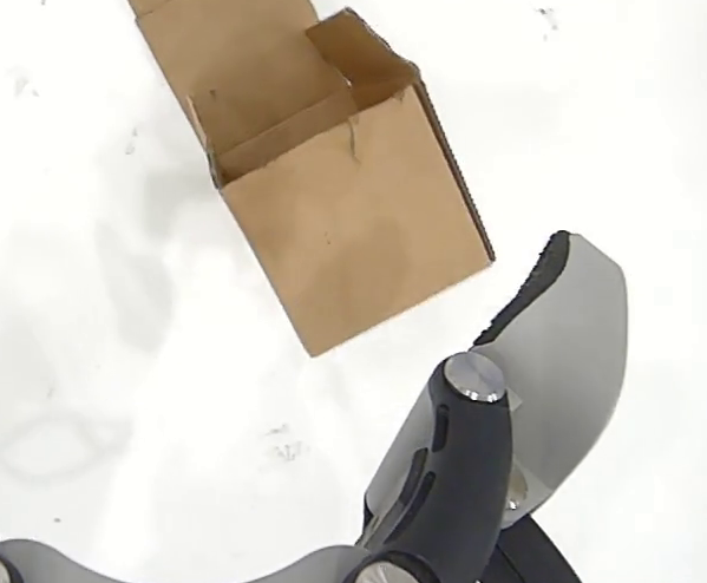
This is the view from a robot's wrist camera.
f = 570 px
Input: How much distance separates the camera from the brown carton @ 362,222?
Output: 22.4 centimetres.
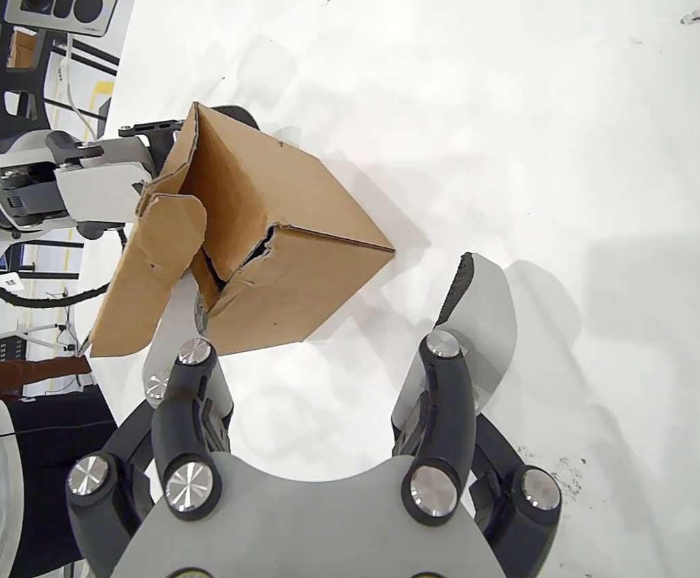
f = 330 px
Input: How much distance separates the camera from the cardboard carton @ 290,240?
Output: 11.4 centimetres.
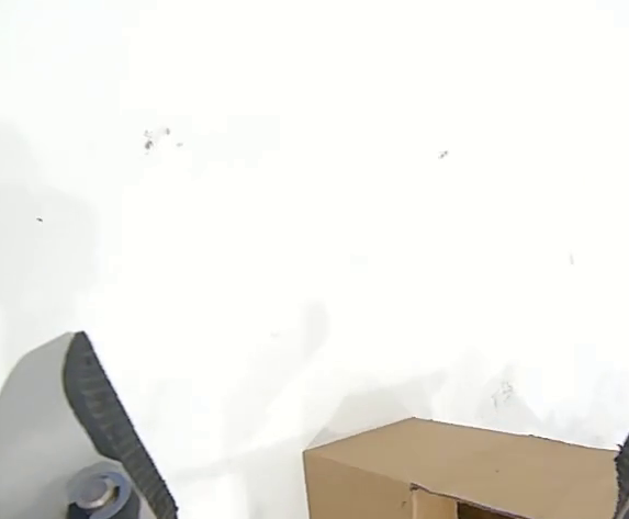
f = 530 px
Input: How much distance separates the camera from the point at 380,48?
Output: 31.5 centimetres.
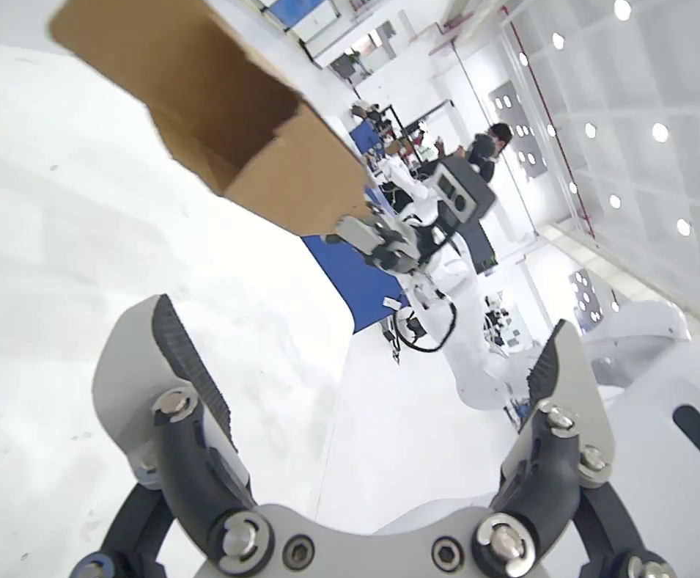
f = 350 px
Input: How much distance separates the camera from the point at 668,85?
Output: 419.0 centimetres.
